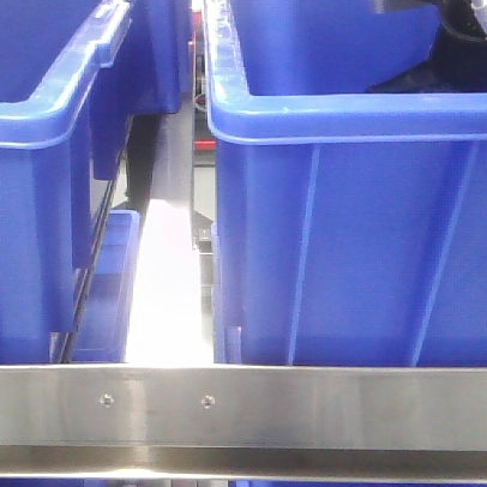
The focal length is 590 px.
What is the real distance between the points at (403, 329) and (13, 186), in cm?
21.7
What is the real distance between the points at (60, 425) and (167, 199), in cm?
21.0
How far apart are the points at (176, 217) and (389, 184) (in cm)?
21.7
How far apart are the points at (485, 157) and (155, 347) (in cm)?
19.6
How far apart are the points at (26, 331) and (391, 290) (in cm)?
19.7
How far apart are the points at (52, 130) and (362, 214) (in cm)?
14.9
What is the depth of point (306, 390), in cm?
32.7
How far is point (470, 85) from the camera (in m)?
0.37
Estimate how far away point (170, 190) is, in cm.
50.3
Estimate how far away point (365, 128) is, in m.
0.24
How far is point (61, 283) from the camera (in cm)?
34.0
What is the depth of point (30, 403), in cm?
33.8
